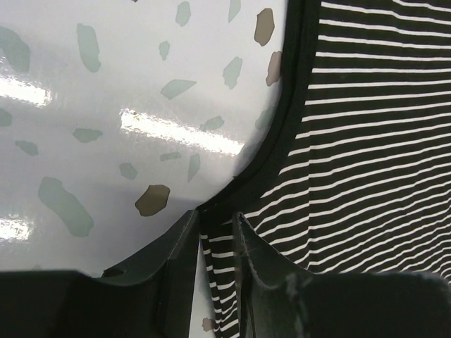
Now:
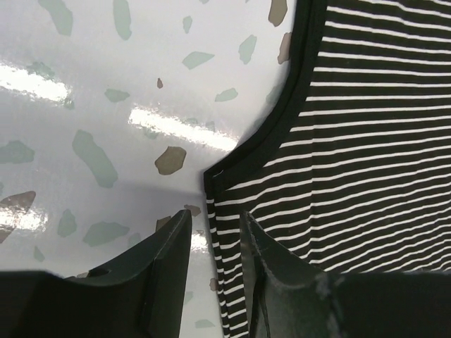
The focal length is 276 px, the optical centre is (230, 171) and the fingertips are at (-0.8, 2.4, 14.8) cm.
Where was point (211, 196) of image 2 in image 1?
[204, 232]
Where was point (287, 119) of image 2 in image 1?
[283, 144]
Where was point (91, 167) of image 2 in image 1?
[62, 216]
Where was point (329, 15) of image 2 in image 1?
[322, 29]
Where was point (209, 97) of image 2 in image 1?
[192, 128]
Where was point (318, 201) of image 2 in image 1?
[316, 223]
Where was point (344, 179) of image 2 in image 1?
[342, 198]
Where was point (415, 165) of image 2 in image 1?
[413, 177]
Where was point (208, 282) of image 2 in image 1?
[201, 322]
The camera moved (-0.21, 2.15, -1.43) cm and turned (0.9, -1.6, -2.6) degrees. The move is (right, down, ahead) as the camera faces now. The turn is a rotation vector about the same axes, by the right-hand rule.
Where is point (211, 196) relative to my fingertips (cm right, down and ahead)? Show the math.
Match in image 1: (204, 232)
Lens distortion: small
Without the rotation = (204, 232) rotated by (-0.9, 1.6, 2.6) degrees = (209, 235)
Disparity in y = 235 - 196 = 39 px
Pixels from centre = 235 - 171 = 64 px
Depth = (focal length * move down - pixels from centre * move ahead) / disparity = (276 * 2.15 - 64 * (-1.43)) / 39 = (593.4 - (-91.52)) / 39 = 684.92 / 39 = 17.6 cm
Right of the camera = (x - centre x) * depth / focal length = (211 - 230) * 17.6 / 276 = -1.2 cm
Down from the camera = (y - centre y) * depth / focal length = (196 - 171) * 17.6 / 276 = 1.6 cm
Offset = (right, down, depth) - fingertips = (-1.2, 1.6, 17.6) - (-0.8, 2.4, 14.8) = (-0.4, -0.8, 2.8) cm
Between the fingers? no
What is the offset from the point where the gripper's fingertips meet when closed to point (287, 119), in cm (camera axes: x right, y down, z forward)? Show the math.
Match in image 1: (283, 144)
Lens distortion: small
Without the rotation = (283, 144) rotated by (-0.9, 1.6, 2.6) degrees = (292, 151)
Disparity in y = 151 - 119 = 32 px
Pixels from centre = 151 - 171 = -20 px
Depth = (focal length * move down - pixels from centre * move ahead) / disparity = (276 * 2.15 - (-20) * (-1.43)) / 32 = (593.4 - 28.6) / 32 = 564.8 / 32 = 17.6 cm
Right of the camera = (x - centre x) * depth / focal length = (287 - 230) * 17.6 / 276 = 3.6 cm
Down from the camera = (y - centre y) * depth / focal length = (119 - 171) * 17.6 / 276 = -3.3 cm
Offset = (right, down, depth) - fingertips = (3.6, -3.3, 17.6) - (-0.8, 2.4, 14.8) = (4.4, -5.7, 2.8) cm
Between the fingers? no
